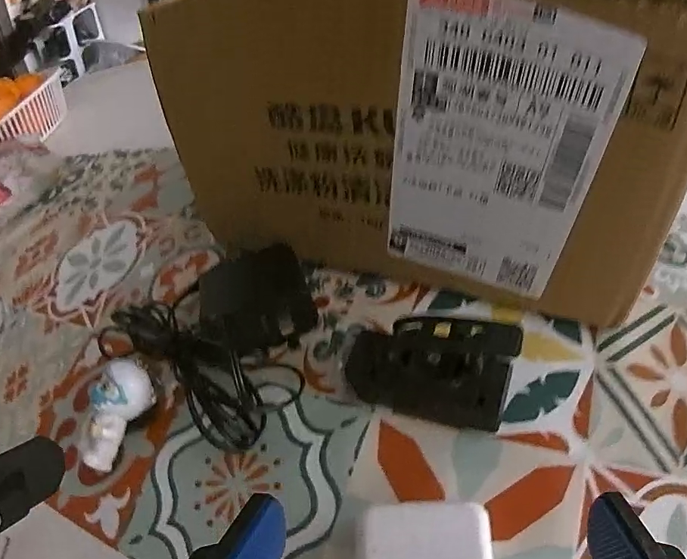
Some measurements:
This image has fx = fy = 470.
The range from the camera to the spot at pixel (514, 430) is 17.7 cm.
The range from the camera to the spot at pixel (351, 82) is 16.7 cm.
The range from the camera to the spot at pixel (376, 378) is 18.2 cm.
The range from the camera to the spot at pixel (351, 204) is 21.2 cm.
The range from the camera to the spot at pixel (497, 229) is 18.7 cm.
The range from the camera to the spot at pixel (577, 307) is 19.6 cm.
